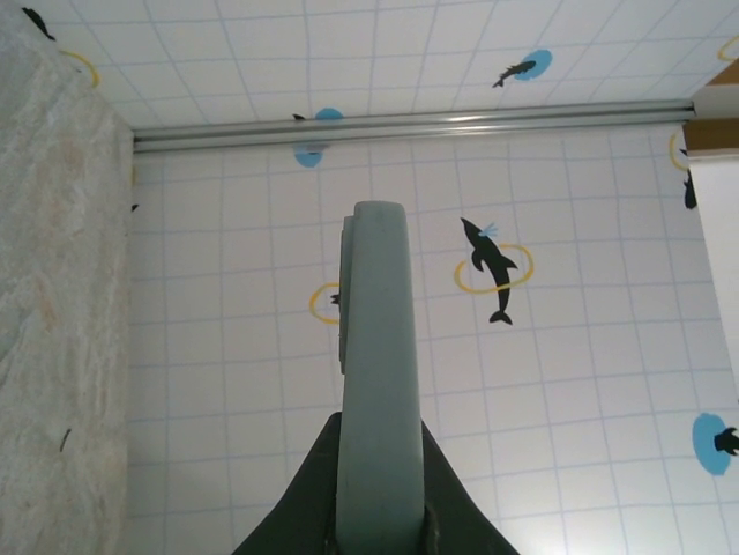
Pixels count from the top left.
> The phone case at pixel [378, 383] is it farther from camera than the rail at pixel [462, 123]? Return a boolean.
False
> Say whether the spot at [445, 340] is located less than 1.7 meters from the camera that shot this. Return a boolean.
True
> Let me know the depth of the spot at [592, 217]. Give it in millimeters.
From the lens, the spot at [592, 217] is about 775 millimeters away.
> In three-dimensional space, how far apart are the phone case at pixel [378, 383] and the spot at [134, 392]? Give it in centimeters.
The phone case at pixel [378, 383] and the spot at [134, 392] sit about 72.8 centimeters from each other.
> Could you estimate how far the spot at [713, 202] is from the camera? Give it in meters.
The camera is separated from the spot at [713, 202] by 1.192 meters.
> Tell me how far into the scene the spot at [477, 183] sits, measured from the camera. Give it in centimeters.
The z-distance from the camera to the spot at [477, 183] is 77.6 centimeters.
